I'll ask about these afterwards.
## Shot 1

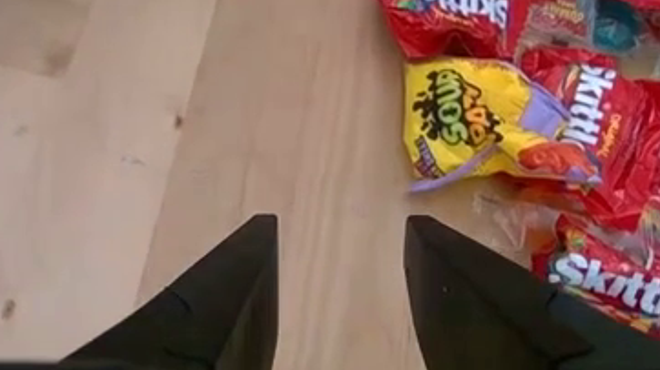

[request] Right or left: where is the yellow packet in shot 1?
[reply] right
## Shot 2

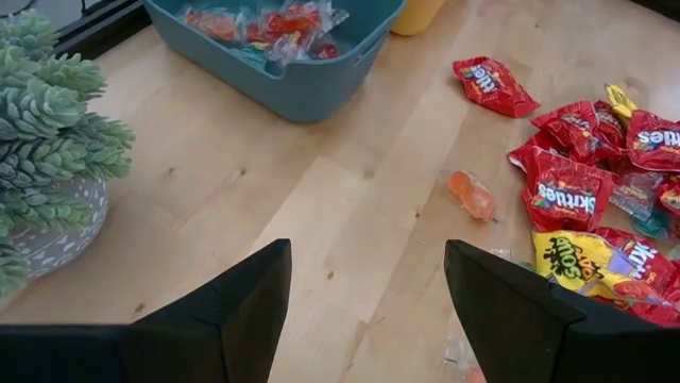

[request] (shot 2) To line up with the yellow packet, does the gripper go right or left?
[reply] right
